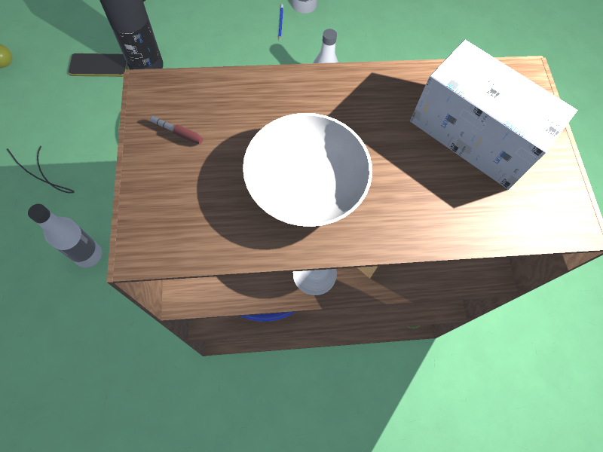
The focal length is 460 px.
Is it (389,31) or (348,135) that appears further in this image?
(389,31)

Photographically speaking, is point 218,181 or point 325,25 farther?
point 325,25

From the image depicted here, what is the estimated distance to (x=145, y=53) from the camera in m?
1.129

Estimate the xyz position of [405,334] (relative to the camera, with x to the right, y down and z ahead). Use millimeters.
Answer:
(220, 228, 973)

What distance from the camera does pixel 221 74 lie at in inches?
20.37

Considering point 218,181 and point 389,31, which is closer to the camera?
point 218,181

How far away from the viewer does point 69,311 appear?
3.171ft

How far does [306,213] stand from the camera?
1.474ft

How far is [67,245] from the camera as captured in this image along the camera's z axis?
2.909 ft

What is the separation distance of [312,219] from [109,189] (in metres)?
0.790

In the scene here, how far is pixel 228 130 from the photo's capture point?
1.607 feet

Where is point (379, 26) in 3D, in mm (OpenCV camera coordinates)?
(220, -563, 1304)

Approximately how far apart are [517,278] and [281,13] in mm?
1010

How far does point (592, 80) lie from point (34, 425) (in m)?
1.568

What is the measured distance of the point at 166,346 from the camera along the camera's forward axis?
3.109 ft

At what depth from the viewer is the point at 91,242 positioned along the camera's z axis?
3.154 feet

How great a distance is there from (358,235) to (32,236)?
871mm
